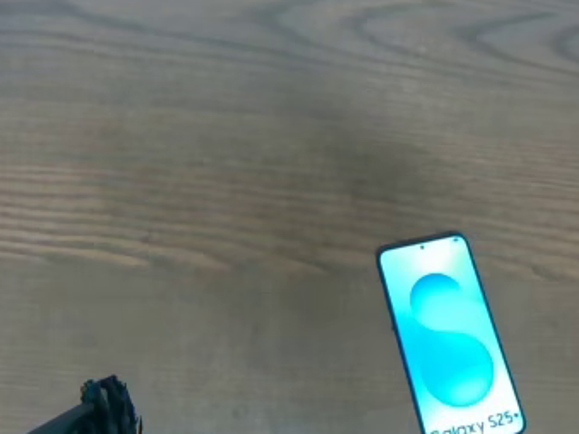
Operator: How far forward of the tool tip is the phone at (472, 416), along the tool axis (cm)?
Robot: 23.1 cm
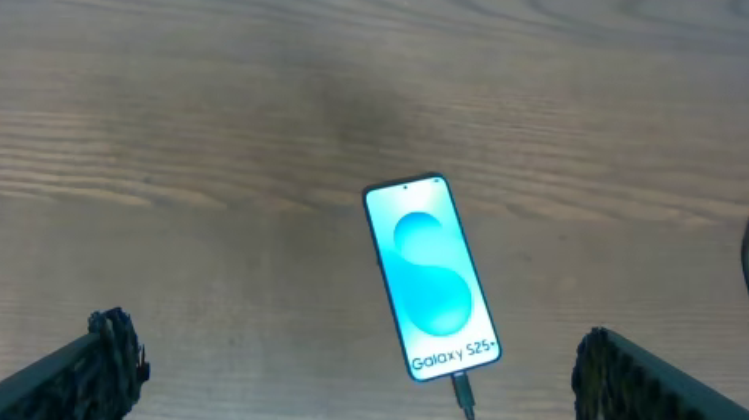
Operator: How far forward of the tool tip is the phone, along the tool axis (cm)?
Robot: 27.7 cm
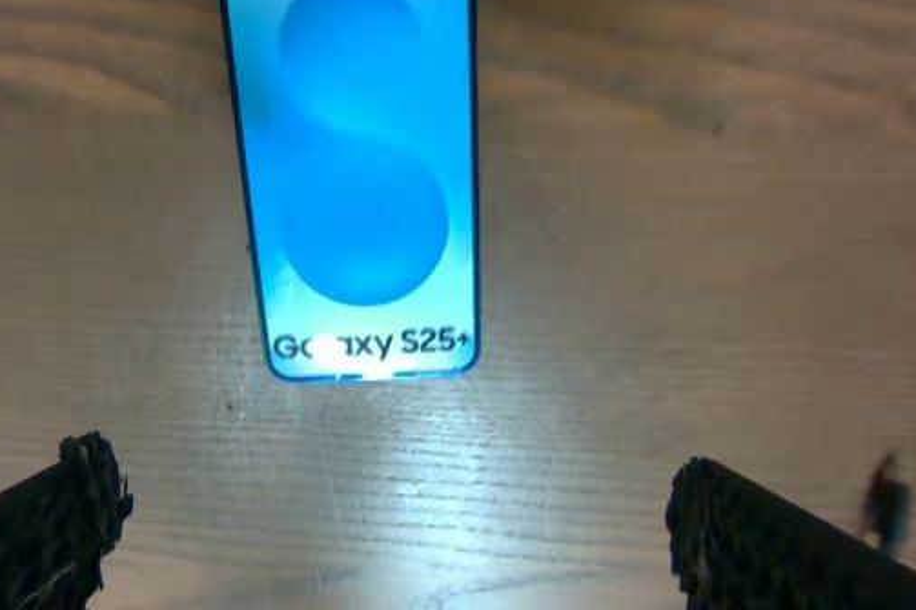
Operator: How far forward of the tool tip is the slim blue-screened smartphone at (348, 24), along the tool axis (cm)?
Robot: 12.1 cm
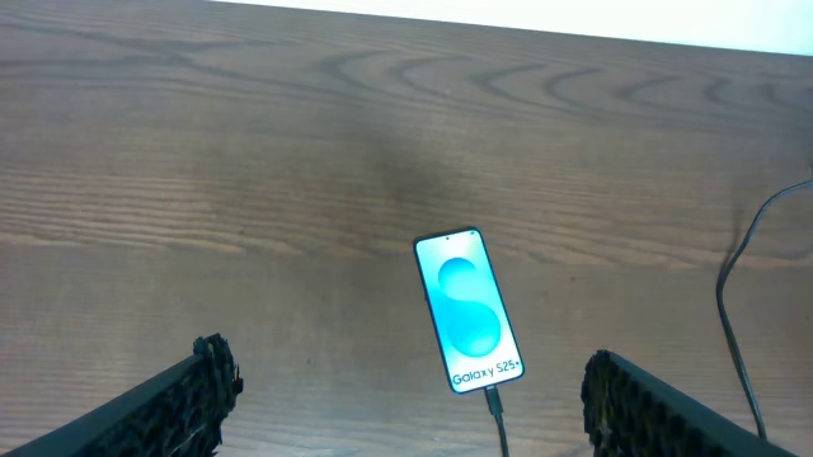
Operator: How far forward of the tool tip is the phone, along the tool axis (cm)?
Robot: 28.4 cm
